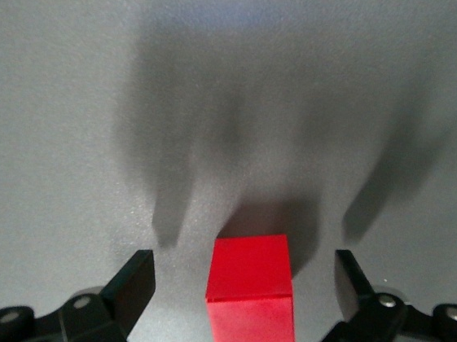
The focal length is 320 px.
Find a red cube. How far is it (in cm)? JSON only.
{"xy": [250, 284], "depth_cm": 12.4}
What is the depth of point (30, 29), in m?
0.115
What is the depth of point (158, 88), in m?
0.124
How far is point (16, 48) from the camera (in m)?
0.118
